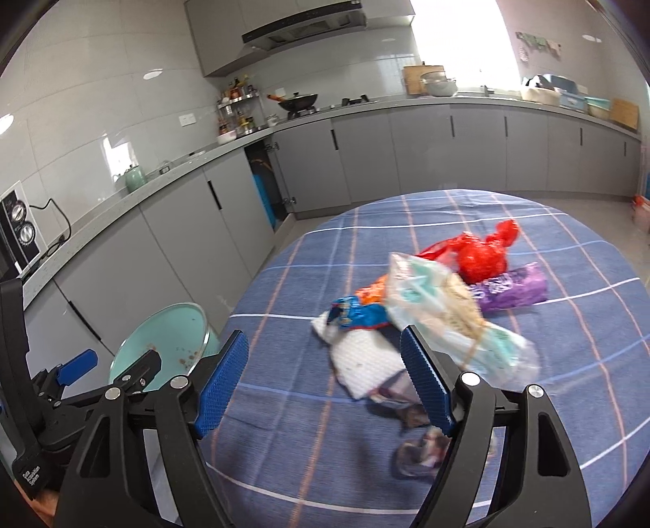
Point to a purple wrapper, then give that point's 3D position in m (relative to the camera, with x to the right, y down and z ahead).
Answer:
(512, 291), at (0.181, 0.023, 0.188)

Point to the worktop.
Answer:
[568, 325]

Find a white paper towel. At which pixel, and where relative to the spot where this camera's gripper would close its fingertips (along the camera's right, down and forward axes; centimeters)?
(361,366), offset (3.2, 4.5, 6.5)

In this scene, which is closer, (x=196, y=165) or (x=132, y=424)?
(x=132, y=424)

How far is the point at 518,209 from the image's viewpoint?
329 mm

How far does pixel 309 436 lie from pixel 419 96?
2156 millimetres

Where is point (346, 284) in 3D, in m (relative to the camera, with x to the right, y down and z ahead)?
(0.031, 0.022, 0.304)

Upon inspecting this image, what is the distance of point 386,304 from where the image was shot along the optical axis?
0.640ft

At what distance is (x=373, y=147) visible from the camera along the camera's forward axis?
5.017 ft

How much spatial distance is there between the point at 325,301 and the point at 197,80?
7.357 feet

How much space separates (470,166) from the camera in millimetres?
1428

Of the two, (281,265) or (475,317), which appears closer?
(475,317)

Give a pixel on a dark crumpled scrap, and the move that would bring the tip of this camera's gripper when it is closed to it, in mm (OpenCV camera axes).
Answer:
[422,447], offset (62, 75, -13)

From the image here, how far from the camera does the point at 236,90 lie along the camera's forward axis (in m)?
1.715

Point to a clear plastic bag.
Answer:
(443, 321)

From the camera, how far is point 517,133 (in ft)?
3.804

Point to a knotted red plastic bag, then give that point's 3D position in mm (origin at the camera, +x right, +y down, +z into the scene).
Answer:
(483, 254), at (162, -13, 213)

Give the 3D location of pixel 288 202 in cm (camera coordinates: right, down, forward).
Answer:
(-25.5, -50.6, 191.4)

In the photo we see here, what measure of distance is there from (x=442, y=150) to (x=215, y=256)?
1527 mm

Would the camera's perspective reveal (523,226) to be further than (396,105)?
No

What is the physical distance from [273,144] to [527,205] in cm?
168.0

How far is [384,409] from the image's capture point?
169 millimetres

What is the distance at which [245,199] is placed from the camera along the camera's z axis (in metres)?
1.303
